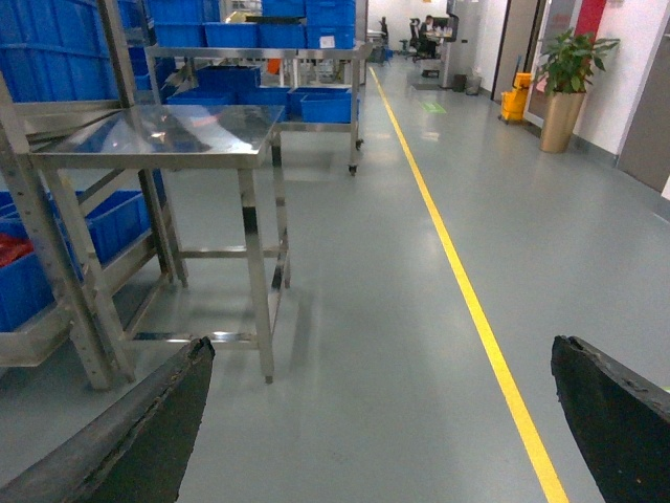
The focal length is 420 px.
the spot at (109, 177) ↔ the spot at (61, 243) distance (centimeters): 26.3
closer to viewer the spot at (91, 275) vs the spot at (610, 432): spot at (610, 432)
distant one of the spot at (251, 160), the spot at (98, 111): spot at (98, 111)
